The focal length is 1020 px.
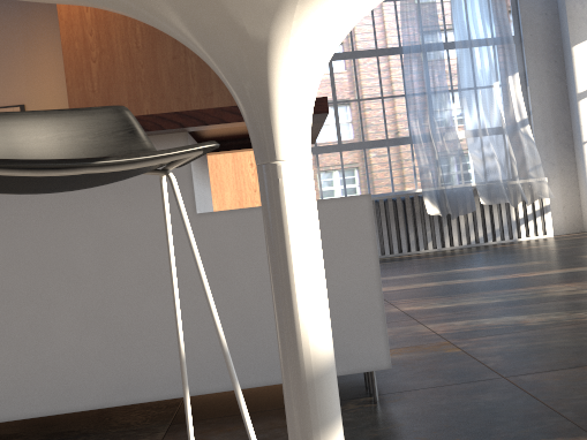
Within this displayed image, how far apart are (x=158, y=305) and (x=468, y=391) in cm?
100

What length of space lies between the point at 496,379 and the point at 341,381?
2.08 feet

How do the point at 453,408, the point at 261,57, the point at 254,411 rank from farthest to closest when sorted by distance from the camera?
1. the point at 254,411
2. the point at 453,408
3. the point at 261,57

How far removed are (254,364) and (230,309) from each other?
0.61 ft

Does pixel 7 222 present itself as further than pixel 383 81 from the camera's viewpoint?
No

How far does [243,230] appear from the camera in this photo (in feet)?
10.4

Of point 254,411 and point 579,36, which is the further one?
point 579,36

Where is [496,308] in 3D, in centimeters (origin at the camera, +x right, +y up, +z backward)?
(113, -49, -560)

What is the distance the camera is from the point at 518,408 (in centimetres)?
283

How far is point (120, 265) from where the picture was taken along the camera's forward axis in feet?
10.4

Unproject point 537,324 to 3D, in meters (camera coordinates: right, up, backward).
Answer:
(1.13, -0.49, -4.65)

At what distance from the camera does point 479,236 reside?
46.9ft

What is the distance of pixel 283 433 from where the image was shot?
2.94 m

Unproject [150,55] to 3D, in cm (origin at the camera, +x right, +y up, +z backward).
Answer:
(-72, 83, -527)

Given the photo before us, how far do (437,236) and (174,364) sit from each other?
37.3ft

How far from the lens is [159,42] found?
208 inches

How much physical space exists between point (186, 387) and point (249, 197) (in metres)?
3.51

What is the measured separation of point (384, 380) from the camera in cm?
363

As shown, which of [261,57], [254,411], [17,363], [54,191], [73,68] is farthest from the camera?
[73,68]

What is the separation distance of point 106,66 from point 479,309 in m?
2.38

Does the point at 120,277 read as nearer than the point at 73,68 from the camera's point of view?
Yes

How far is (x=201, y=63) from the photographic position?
5.28 metres

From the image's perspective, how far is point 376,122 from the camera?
47.9ft
